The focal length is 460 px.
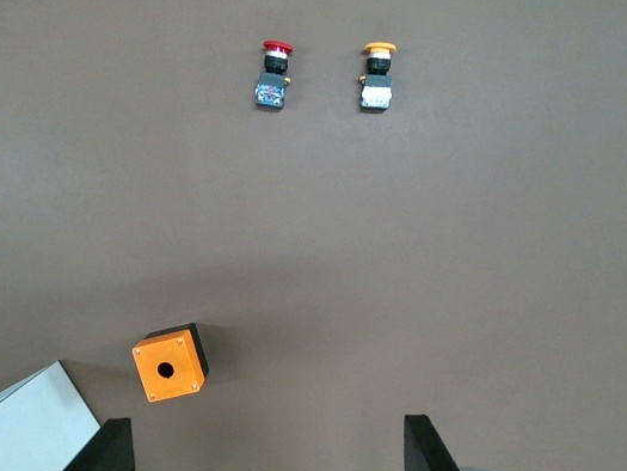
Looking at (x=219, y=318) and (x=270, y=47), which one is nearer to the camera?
(x=270, y=47)

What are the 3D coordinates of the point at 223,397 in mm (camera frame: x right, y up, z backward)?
(-131, -236, -660)

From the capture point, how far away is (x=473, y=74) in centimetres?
60.7

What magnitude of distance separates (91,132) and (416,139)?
1.421 feet

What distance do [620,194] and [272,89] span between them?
1.568 ft

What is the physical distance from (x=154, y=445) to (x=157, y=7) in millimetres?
612

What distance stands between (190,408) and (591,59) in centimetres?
71.9

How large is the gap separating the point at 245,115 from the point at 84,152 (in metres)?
0.225

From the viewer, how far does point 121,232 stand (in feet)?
2.071

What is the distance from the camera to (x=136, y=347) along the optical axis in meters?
0.590

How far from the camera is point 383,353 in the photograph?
0.652m

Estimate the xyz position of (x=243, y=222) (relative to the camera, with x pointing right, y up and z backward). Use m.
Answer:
(-0.096, 0.017, -0.630)

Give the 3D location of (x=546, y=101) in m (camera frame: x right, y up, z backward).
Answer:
(0.301, 0.173, -0.611)

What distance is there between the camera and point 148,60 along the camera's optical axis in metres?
0.605

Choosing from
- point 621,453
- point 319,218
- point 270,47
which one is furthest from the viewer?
point 621,453

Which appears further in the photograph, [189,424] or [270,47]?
[189,424]

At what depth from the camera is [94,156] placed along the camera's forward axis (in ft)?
2.032

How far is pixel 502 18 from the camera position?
23.57 inches

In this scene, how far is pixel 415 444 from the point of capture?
0.437 ft

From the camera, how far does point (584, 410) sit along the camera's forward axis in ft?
2.173

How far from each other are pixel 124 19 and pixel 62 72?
10.8 cm

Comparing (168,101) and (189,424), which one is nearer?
(168,101)

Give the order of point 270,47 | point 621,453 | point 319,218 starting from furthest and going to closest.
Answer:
point 621,453 > point 319,218 > point 270,47
